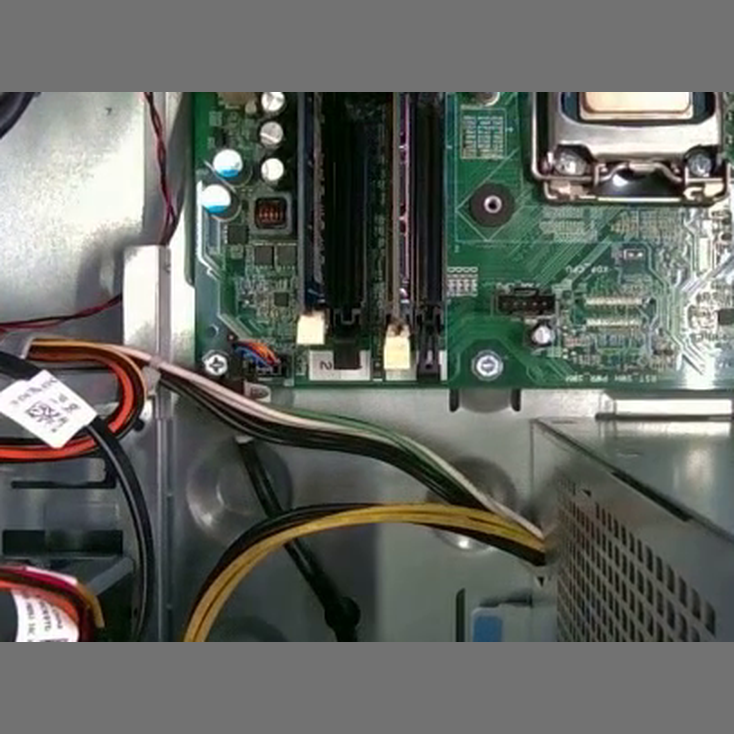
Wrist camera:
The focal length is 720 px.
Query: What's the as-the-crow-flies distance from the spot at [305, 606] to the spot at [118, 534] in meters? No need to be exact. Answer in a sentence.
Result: The 3D distance between the spot at [305, 606] and the spot at [118, 534] comes to 0.06 meters.
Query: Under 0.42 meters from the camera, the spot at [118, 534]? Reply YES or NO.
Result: YES
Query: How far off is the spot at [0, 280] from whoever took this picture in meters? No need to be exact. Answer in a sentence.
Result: Relative to the camera, the spot at [0, 280] sits at a depth of 0.22 meters.
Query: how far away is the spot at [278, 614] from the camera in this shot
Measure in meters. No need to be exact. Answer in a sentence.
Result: The spot at [278, 614] appears at a camera distance of 0.21 meters.
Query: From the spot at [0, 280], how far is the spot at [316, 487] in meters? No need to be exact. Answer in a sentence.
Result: From the spot at [0, 280] to the spot at [316, 487] it is 0.11 meters.
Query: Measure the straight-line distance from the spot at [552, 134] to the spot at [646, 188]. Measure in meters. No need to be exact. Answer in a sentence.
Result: The distance of the spot at [552, 134] from the spot at [646, 188] is about 0.03 meters.
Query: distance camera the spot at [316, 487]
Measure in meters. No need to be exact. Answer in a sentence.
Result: The camera is separated from the spot at [316, 487] by 0.20 meters.
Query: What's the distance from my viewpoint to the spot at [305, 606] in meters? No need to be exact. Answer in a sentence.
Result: Along the camera's viewing axis, the spot at [305, 606] is 0.21 meters out.
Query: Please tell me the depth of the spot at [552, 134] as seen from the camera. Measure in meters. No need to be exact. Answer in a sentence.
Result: The range from the camera to the spot at [552, 134] is 0.18 meters.
